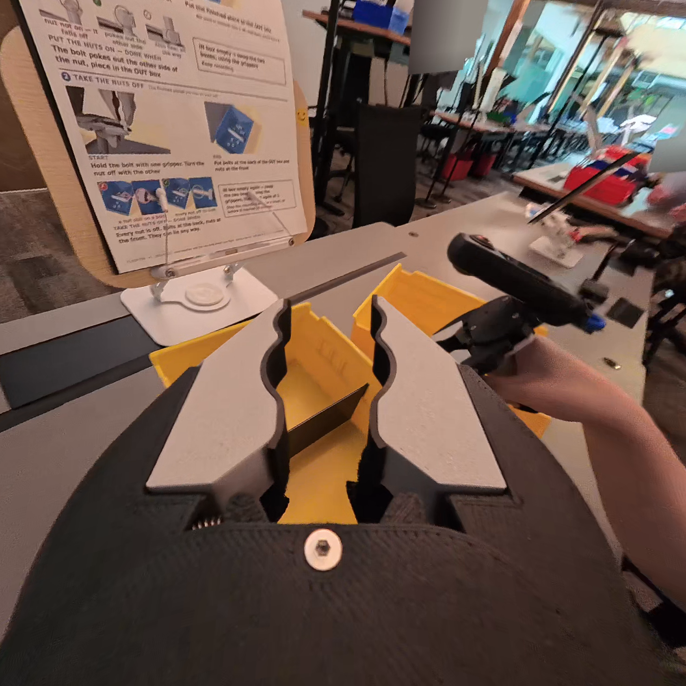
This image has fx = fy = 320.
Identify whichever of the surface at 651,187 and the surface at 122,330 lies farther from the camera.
surface at 651,187
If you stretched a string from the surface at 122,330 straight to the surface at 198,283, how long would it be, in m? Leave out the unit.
0.149
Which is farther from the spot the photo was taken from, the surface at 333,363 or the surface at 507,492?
surface at 333,363
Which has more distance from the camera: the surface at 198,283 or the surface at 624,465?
surface at 198,283
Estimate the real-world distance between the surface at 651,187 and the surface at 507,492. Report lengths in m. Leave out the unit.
3.079
